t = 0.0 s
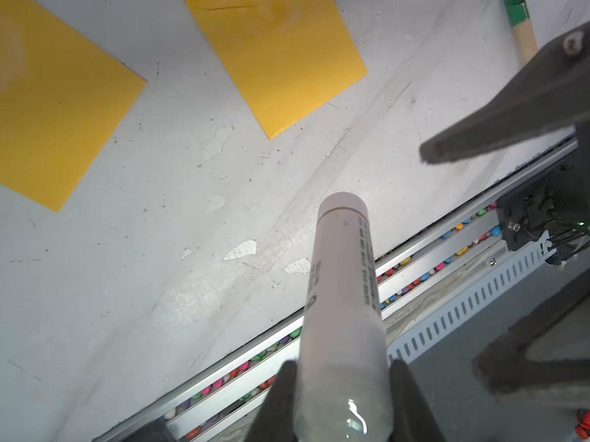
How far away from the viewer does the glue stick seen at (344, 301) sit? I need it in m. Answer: 0.10 metres
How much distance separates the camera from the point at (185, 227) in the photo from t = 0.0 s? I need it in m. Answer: 0.29 metres
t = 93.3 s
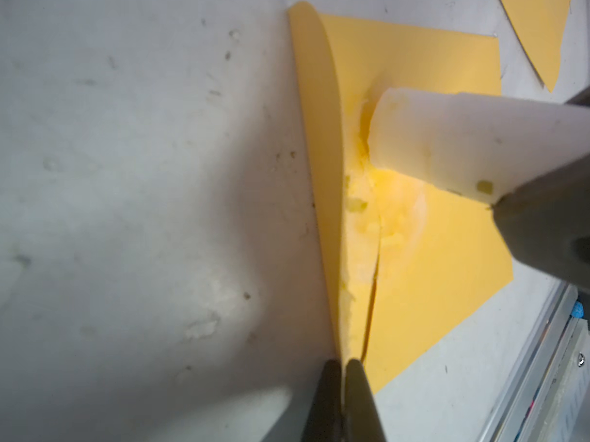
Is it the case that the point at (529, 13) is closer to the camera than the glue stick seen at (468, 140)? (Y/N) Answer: N
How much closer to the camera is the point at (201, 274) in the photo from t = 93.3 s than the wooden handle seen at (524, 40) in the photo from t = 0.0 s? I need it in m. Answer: 0.23 metres
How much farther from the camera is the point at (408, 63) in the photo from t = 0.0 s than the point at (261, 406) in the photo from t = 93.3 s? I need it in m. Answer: 0.21 metres
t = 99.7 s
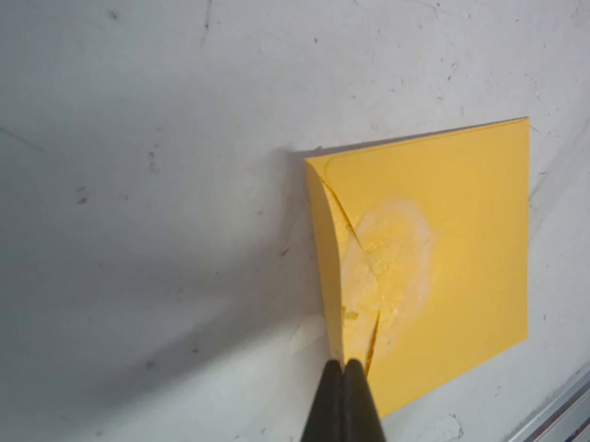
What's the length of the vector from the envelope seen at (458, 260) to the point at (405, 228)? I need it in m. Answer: 0.03 metres
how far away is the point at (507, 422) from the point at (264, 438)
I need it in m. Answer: 0.14 metres
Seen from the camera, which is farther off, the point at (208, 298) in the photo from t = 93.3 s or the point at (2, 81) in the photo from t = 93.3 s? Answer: the point at (208, 298) in the photo from t = 93.3 s
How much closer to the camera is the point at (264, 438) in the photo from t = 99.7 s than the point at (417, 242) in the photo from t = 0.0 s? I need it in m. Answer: 0.22 metres
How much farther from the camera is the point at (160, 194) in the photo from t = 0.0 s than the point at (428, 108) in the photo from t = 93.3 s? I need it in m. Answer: 0.20 metres
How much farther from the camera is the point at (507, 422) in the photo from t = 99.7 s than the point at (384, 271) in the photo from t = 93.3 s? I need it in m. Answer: 0.07 metres
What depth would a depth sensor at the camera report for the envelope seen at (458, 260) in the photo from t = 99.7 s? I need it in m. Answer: 0.14 metres
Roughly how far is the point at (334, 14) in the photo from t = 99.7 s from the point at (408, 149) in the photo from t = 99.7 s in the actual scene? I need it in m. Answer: 0.05 metres
